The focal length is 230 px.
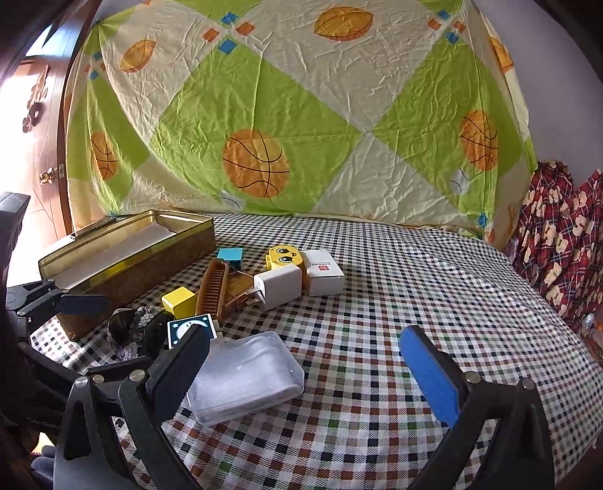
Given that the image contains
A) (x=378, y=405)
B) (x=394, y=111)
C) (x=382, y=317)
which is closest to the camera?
(x=378, y=405)

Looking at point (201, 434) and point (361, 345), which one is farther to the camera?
point (361, 345)

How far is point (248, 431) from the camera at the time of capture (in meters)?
0.12

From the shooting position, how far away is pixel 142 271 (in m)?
0.24

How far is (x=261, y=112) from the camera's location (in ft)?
1.39

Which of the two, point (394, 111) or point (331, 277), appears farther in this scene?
point (394, 111)

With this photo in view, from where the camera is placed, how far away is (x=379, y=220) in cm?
51.7

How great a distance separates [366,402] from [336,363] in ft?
0.14

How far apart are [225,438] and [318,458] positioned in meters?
0.06

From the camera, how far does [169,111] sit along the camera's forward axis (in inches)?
16.23

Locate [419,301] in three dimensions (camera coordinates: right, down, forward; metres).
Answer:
(0.142, 0.052, 0.257)

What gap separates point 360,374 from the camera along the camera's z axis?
0.16 m

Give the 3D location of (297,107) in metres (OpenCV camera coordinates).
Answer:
(-0.014, -0.324, 0.416)

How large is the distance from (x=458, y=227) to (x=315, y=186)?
0.37m

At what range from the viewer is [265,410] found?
5.19 inches

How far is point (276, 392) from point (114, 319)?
0.15m

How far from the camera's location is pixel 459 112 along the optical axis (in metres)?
0.38
